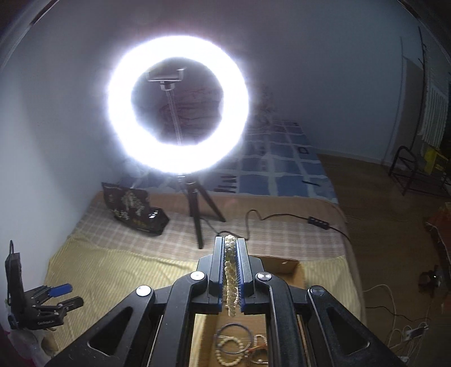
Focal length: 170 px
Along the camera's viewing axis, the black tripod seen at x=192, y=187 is 40.0 cm out.
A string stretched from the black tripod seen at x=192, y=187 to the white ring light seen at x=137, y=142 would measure 16.5 cm.
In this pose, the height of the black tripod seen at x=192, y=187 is 17.0 cm.
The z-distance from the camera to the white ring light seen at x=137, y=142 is 31.6 cm.
